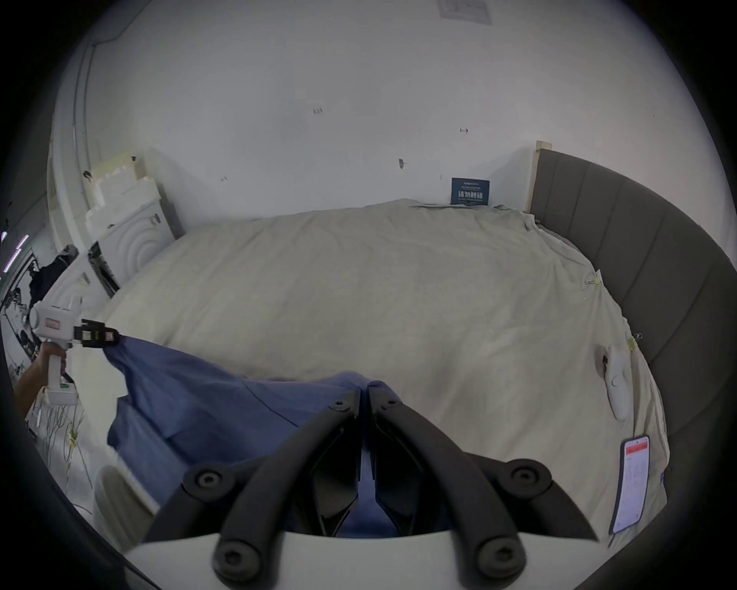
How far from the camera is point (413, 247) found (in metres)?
0.559

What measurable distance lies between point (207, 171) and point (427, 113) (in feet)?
3.987

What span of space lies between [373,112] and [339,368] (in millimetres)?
940

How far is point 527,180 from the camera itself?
73.2 centimetres

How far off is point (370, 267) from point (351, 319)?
0.163 m

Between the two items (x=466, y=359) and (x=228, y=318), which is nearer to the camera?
(x=466, y=359)

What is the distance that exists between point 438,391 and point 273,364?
26.6 cm

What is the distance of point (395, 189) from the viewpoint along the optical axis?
0.903 meters

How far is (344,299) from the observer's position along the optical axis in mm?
435

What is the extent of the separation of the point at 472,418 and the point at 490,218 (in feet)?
2.291

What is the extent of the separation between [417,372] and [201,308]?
54.1 cm

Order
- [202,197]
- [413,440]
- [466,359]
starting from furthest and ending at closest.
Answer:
1. [202,197]
2. [466,359]
3. [413,440]

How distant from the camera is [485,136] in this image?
2.183ft

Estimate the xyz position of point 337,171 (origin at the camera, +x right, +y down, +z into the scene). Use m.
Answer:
(-0.145, -0.565, 0.886)

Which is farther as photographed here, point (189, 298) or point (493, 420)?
point (189, 298)

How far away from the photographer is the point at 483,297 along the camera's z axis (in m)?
0.388

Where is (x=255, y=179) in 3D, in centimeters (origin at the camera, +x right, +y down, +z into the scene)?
(-60.1, -61.4, 94.5)

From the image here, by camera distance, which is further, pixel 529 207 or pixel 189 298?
pixel 529 207

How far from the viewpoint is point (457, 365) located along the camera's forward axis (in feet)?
0.975

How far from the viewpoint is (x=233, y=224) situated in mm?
1001

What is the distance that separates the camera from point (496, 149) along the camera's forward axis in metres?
0.690

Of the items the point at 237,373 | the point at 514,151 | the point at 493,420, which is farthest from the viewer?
the point at 514,151

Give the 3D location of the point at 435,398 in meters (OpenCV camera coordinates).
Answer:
(0.090, 0.140, 0.269)
